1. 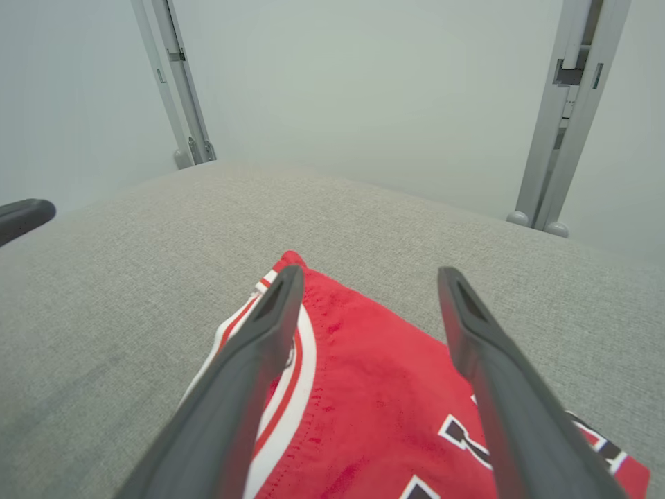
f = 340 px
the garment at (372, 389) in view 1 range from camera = 16.4 cm
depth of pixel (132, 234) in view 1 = 40.0 cm
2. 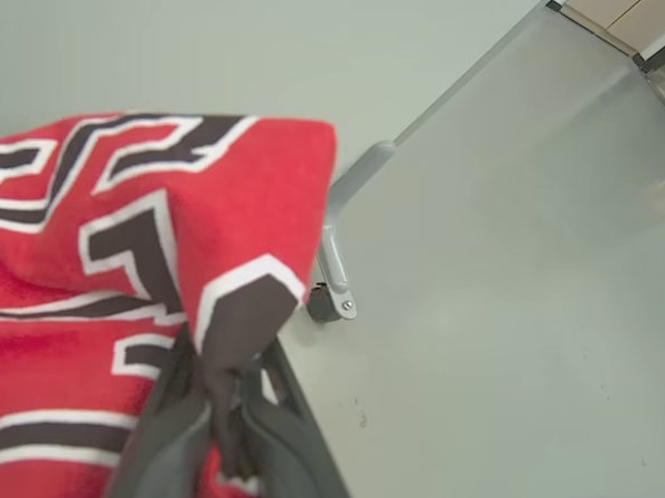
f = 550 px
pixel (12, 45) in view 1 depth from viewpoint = 69.8 cm
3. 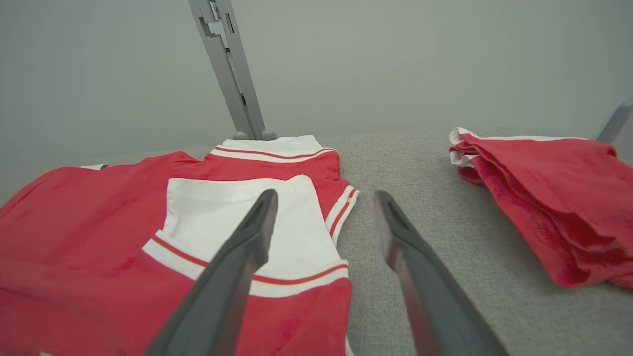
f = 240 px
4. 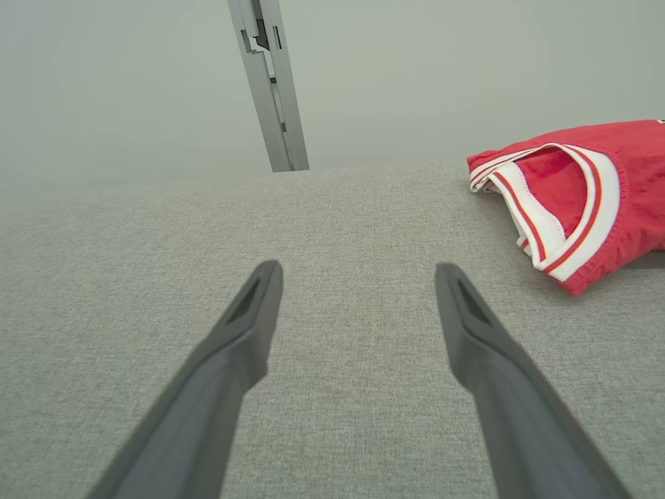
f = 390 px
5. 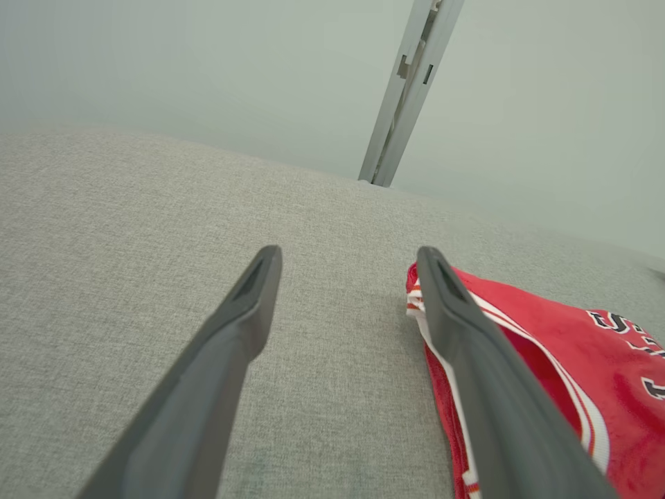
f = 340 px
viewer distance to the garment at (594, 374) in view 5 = 19.2 cm
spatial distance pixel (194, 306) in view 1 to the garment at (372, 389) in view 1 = 18.2 cm
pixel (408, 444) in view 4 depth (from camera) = 18.0 cm
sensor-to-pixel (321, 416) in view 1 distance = 15.7 cm
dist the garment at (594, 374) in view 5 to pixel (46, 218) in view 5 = 38.0 cm
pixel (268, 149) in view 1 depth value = 96.1 cm
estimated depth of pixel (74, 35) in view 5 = 54.6 cm
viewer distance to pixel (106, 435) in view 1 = 21.4 cm
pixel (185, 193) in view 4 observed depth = 44.8 cm
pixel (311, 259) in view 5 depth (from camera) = 27.2 cm
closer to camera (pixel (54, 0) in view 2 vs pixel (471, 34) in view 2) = Pixel (54, 0) in view 2
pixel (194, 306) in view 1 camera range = 28.8 cm
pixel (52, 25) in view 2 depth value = 49.2 cm
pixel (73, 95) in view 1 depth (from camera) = 81.5 cm
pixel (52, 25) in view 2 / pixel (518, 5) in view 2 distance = 51.7 cm
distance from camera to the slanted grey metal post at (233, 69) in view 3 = 55.8 cm
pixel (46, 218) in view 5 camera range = 24.1 cm
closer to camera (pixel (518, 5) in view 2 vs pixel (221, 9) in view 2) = Pixel (221, 9) in view 2
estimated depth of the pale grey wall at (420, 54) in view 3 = 52.4 cm
